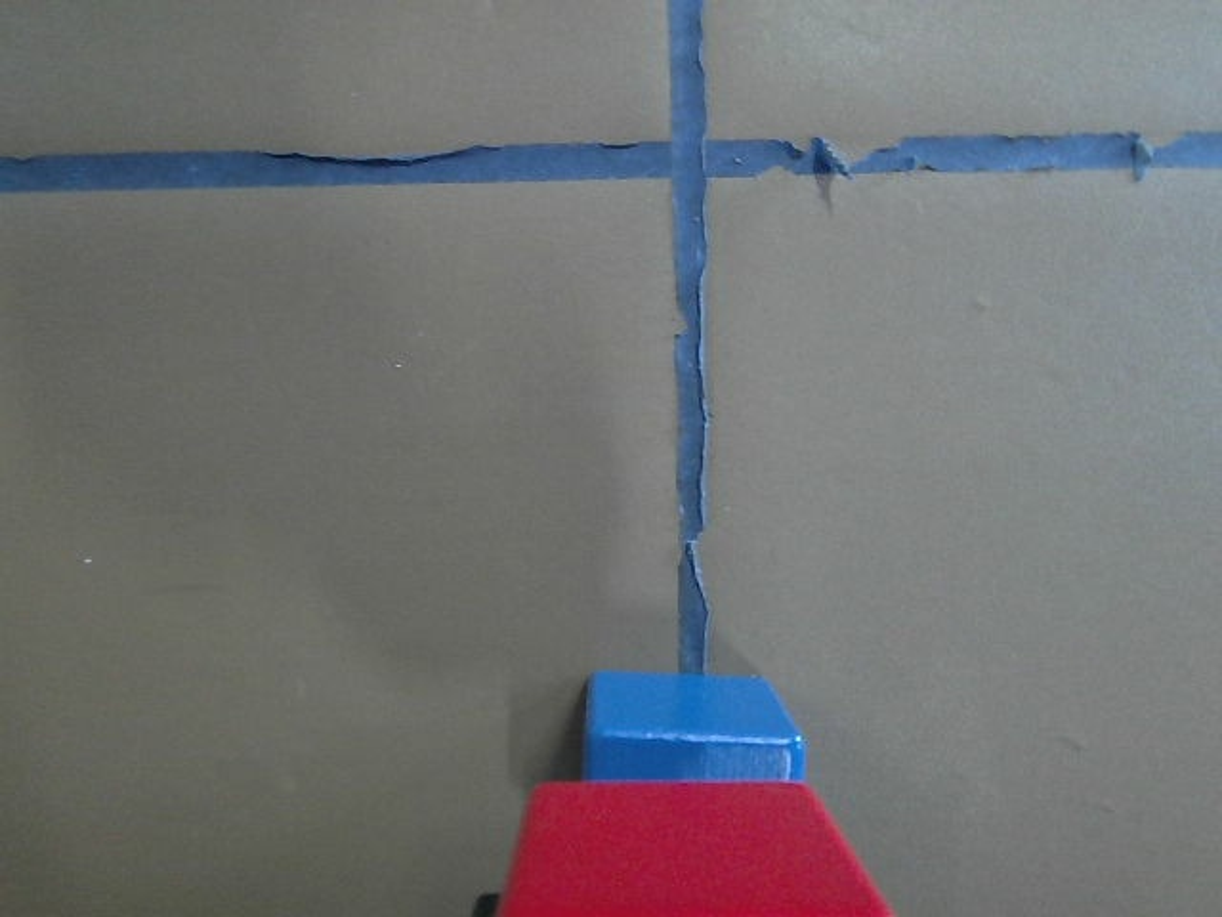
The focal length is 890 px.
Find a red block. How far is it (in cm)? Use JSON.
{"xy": [604, 849], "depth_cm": 13.3}
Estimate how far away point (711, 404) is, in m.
0.25
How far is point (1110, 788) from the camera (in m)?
0.25
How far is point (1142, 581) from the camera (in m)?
0.25
